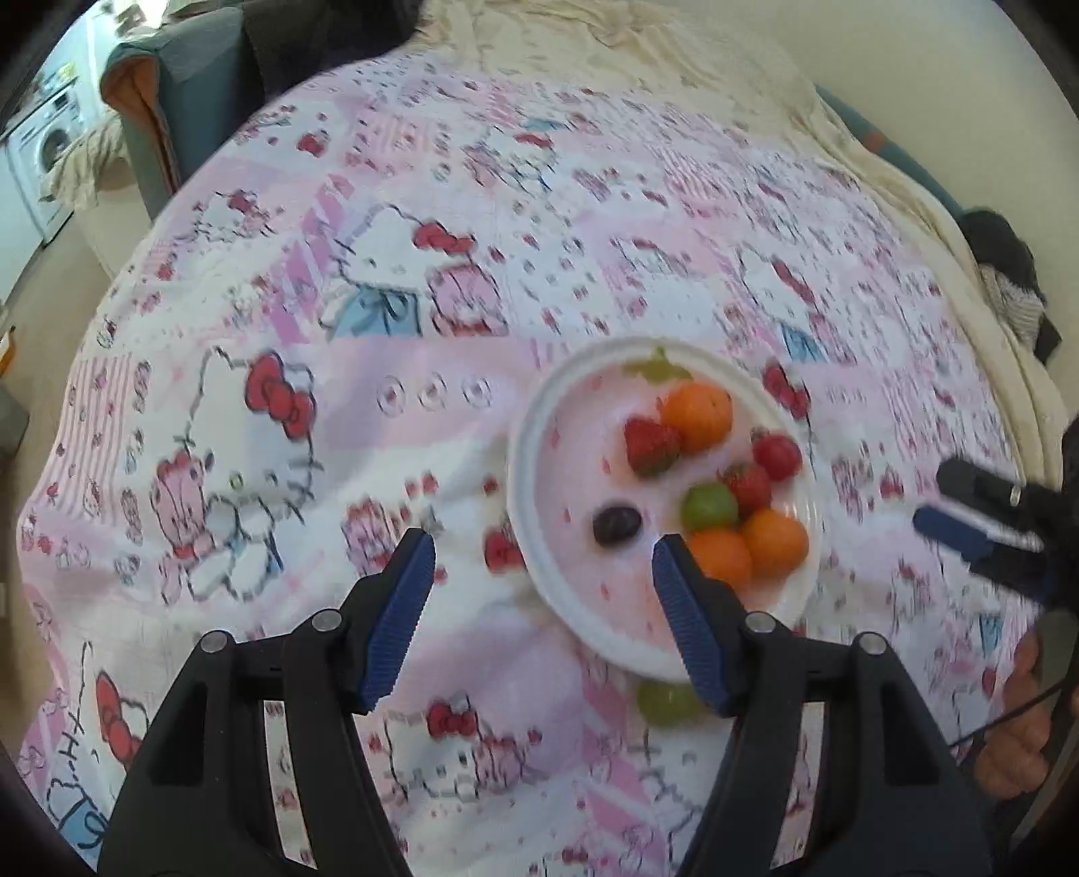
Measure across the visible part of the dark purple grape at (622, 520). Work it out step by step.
Physical size ≈ 2.6 cm
Edges: (592, 531), (640, 515)
Apparent size = √((640 − 592)² + (531 − 515)²) = 51 px
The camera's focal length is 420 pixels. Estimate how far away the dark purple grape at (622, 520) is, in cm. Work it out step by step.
Depth = focal length × physical size / apparent size = 420 × 2.6 / 51 = 21.4 cm
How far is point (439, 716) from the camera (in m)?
0.14
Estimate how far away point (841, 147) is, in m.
0.68
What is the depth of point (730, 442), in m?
0.25
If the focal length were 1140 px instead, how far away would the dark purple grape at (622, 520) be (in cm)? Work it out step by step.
Depth = focal length × physical size / apparent size = 1140 × 2.6 / 51 = 58.1 cm
